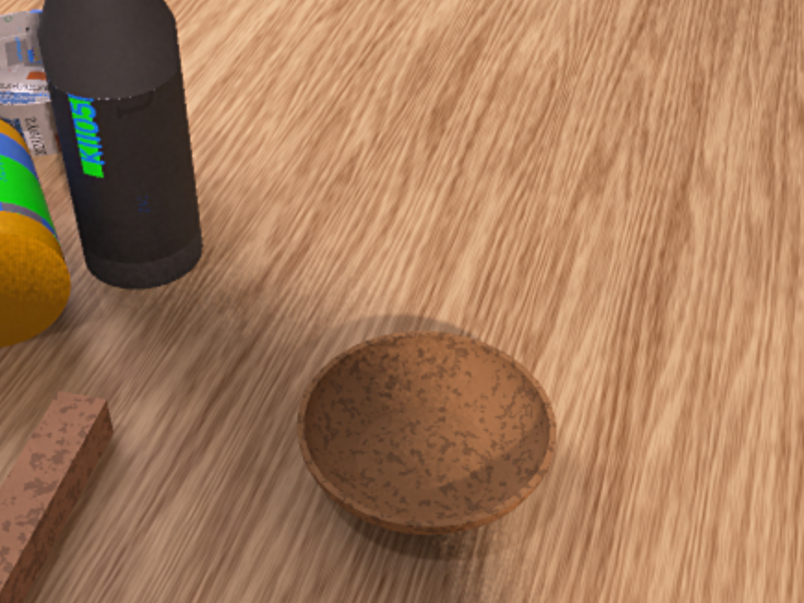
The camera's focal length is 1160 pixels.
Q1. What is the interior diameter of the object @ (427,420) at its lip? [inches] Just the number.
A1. 3.6

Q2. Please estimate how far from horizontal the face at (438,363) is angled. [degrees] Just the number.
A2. 47

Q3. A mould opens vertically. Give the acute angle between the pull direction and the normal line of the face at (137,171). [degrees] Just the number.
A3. 90

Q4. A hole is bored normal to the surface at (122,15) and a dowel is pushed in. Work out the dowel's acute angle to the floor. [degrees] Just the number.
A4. 23

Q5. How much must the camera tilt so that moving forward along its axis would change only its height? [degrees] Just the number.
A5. 48

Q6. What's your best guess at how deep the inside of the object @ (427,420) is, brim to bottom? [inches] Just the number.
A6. 0.8

